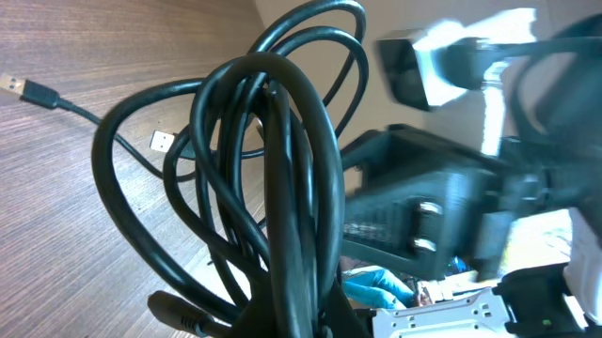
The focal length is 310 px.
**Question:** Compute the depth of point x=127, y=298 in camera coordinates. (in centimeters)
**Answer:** 30.9 cm

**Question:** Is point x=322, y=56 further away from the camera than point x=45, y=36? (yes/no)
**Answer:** yes

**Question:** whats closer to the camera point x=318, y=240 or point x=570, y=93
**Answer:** point x=318, y=240

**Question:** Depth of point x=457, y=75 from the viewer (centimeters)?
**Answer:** 15.4 cm

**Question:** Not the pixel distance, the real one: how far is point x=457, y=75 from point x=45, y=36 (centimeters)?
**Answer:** 38.3 cm

